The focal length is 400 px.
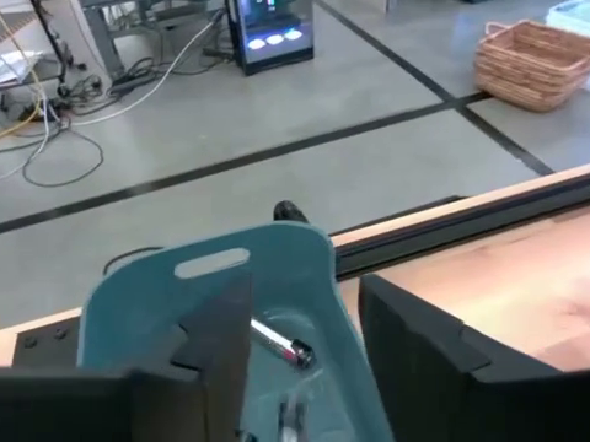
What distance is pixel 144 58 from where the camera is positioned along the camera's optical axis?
268.1cm

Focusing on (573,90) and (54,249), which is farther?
(573,90)

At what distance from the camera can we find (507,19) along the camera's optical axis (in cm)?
270.5

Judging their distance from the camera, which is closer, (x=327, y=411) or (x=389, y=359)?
(x=389, y=359)

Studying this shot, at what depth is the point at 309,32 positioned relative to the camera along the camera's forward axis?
2.44 metres

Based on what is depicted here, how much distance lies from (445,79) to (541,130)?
1.979 feet

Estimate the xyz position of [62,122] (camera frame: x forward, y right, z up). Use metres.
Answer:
(2.219, -1.347, 0.572)

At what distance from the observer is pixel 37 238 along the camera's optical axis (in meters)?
1.57

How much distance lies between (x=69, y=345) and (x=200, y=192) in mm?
1476

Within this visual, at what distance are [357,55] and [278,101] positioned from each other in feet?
2.21

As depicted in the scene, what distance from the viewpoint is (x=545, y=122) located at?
1865 mm

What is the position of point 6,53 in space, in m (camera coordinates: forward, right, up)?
(2.604, -1.976, 1.151)

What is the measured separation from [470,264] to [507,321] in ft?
0.17

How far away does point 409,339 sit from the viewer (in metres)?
0.07

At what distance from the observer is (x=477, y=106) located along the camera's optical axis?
2.00 metres

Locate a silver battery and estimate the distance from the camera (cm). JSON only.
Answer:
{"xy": [282, 341], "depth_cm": 26.4}

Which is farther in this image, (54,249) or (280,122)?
(280,122)

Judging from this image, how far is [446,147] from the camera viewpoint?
177.6 centimetres
